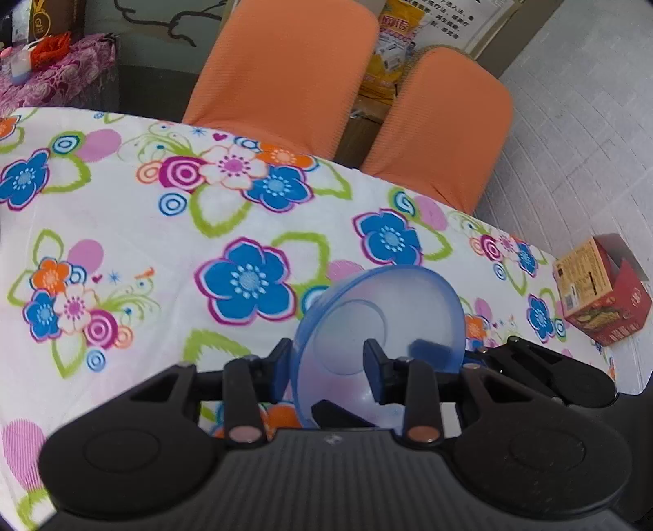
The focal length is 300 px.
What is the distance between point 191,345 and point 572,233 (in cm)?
87.5

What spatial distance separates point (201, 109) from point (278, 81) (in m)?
0.197

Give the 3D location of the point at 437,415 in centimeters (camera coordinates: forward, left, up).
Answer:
(6.7, -2.5, -3.6)

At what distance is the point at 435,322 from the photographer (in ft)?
0.533

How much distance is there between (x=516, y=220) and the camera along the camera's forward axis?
84.4 cm

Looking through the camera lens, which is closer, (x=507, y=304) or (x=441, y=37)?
(x=507, y=304)

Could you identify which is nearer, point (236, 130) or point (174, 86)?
point (236, 130)

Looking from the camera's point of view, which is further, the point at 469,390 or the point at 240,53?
the point at 240,53

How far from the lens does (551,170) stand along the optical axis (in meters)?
0.717

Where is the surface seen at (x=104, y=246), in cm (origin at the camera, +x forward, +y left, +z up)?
(19.5, 19.1, 2.1)

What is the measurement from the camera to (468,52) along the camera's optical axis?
2.971ft

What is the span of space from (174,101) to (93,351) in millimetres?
1386

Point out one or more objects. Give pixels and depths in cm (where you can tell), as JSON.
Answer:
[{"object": "flowered tablecloth", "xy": [163, 229], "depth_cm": 22.6}, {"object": "translucent blue bowl", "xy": [380, 326]}]

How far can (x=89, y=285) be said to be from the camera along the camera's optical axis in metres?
0.176

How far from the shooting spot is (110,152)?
9.22 inches

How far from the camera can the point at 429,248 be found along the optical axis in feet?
1.146

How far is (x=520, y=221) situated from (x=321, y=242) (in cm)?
81.4

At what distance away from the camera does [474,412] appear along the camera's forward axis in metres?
0.071
